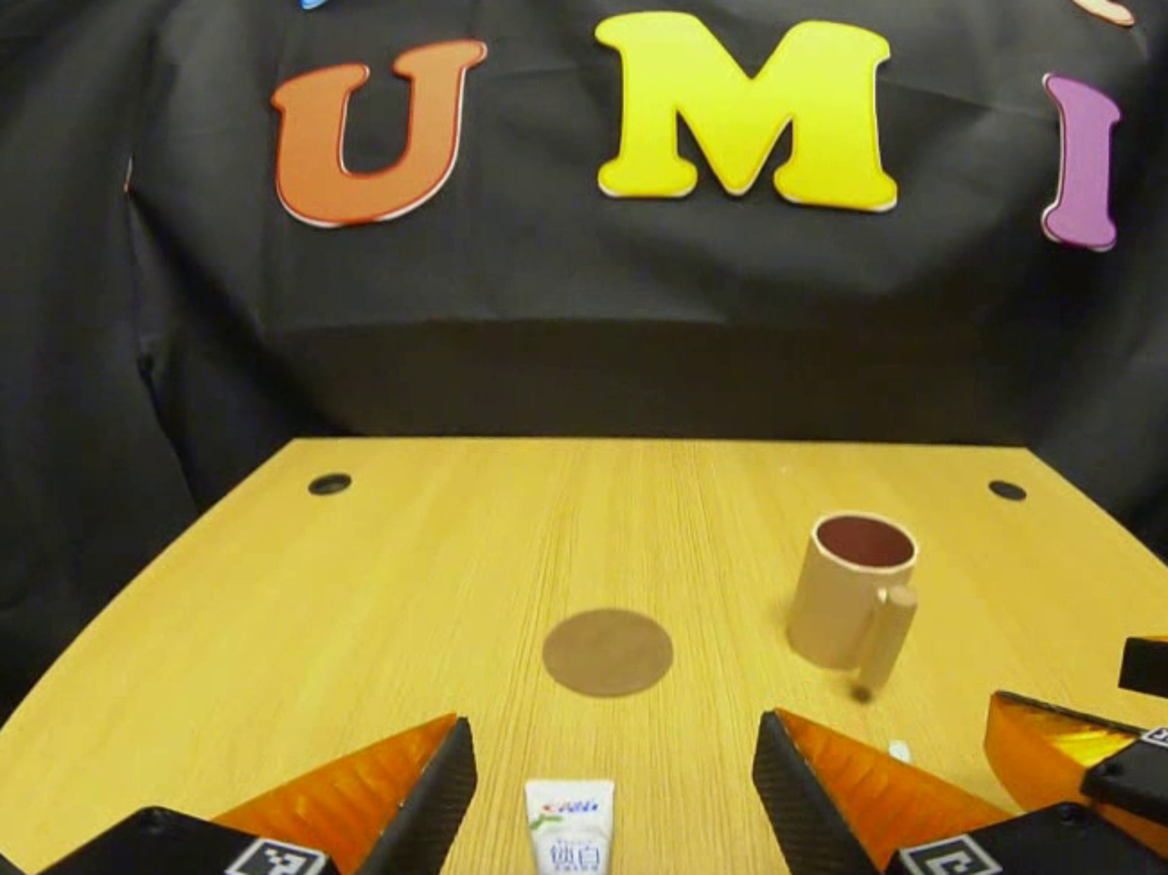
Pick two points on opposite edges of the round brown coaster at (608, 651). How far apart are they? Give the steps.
Real size ≈ 8.6 cm
Edges: (541, 652), (672, 652)
Size in pixels = 672 - 541 = 131 px
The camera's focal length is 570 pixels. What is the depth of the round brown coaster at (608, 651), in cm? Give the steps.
Depth = focal length * real size / size in pixels = 570 * 8.6 / 131 = 37.4 cm
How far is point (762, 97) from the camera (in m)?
0.49
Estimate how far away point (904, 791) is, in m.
0.09
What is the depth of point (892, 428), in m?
0.66
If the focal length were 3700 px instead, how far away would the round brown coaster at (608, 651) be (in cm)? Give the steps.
Depth = focal length * real size / size in pixels = 3700 * 8.6 / 131 = 242.9 cm
